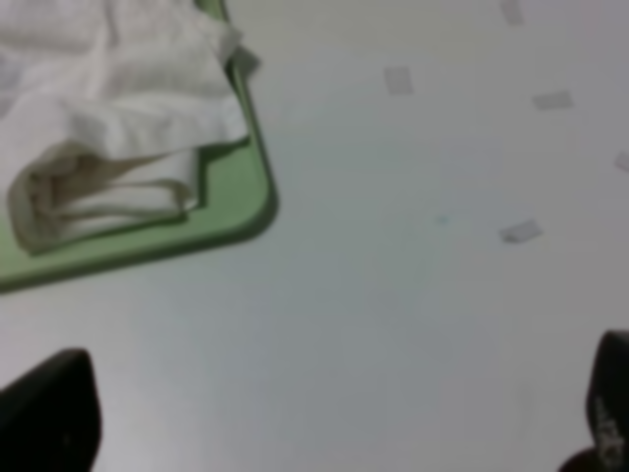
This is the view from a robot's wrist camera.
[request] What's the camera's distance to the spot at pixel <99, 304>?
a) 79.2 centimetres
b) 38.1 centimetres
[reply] b) 38.1 centimetres
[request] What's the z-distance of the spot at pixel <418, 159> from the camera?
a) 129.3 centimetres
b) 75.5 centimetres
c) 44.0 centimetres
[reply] c) 44.0 centimetres
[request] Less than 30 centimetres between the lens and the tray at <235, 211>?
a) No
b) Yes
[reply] a) No
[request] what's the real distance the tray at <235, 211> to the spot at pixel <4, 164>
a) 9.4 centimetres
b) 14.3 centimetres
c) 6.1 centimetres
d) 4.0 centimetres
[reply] b) 14.3 centimetres
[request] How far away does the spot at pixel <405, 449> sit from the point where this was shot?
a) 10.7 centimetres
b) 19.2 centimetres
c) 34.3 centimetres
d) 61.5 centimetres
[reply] c) 34.3 centimetres
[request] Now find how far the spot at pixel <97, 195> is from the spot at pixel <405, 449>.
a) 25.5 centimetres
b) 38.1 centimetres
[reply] a) 25.5 centimetres
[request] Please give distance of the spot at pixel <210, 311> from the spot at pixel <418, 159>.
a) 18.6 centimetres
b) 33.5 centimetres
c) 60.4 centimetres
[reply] a) 18.6 centimetres
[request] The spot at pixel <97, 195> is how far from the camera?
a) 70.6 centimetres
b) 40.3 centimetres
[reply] b) 40.3 centimetres
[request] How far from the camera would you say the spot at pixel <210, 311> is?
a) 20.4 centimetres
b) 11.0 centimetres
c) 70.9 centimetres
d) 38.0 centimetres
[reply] d) 38.0 centimetres
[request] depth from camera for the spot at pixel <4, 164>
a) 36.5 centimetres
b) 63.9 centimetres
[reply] a) 36.5 centimetres
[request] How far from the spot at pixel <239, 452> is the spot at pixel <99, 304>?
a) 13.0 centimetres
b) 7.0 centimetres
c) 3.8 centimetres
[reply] a) 13.0 centimetres
